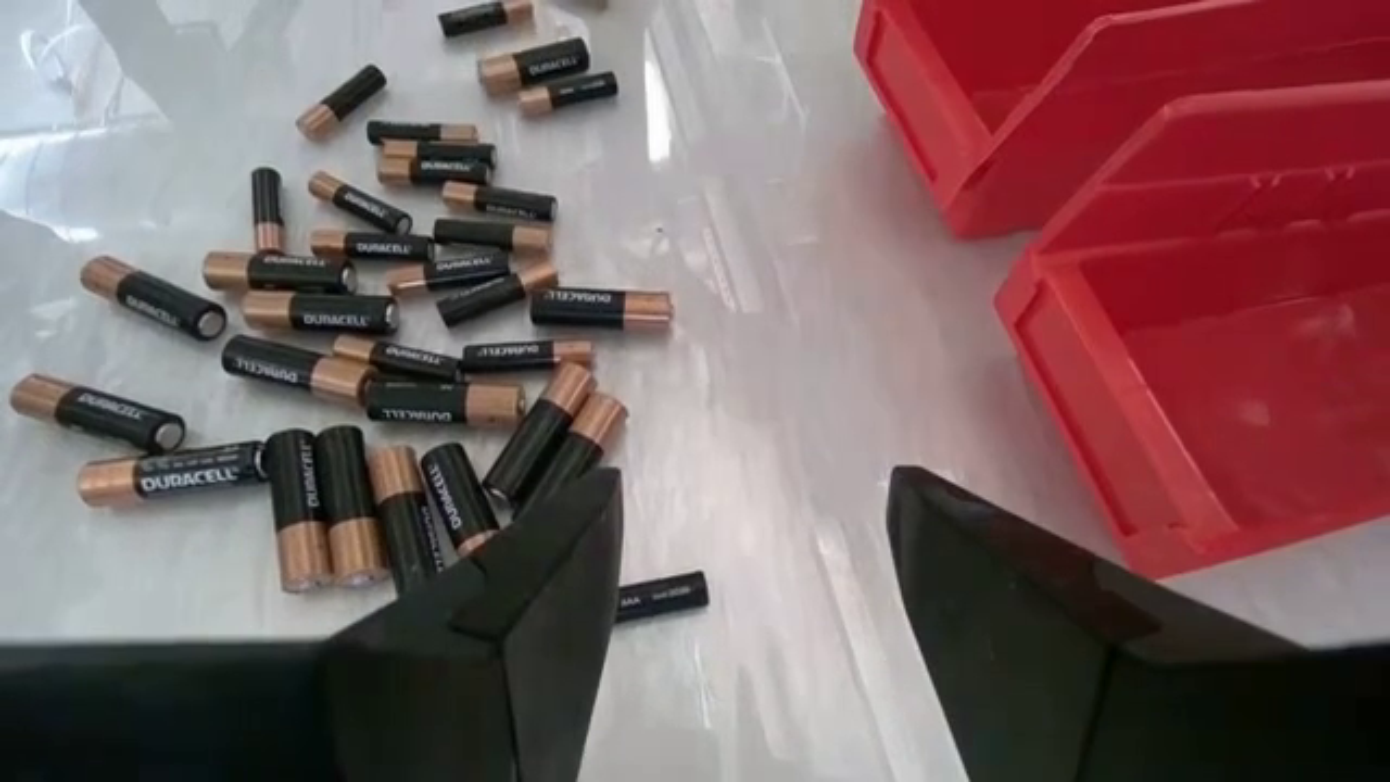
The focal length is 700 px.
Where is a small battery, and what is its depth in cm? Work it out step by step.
Position in the image: (153, 296)
Edge pixels: (83, 266), (221, 329)
Span in pixels = √((221 − 83)² + (329 − 266)²) = 152 px
Physical span ≈ 5.3 cm
Distance = focal length × physical span ÷ span in pixels = 700 × 5.3 ÷ 152 = 24.4 cm
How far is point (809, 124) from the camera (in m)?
0.309
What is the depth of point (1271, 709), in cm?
4.5
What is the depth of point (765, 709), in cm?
19.3
